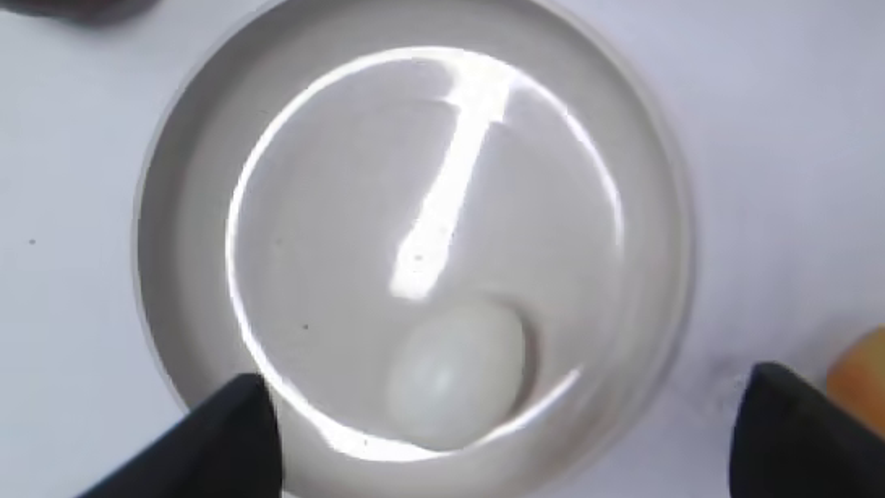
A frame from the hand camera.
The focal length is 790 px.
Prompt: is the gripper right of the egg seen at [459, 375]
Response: yes

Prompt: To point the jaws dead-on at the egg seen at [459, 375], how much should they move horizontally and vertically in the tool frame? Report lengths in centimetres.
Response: The gripper should go 1.6cm left and 7.8cm down.

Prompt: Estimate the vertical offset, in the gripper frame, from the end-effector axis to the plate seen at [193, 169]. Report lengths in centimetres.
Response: Move 2.6cm down.

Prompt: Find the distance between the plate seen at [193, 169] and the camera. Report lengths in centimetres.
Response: I'd say 32.8cm.

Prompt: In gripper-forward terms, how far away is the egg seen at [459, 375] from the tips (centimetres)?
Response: Something like 14.1cm.

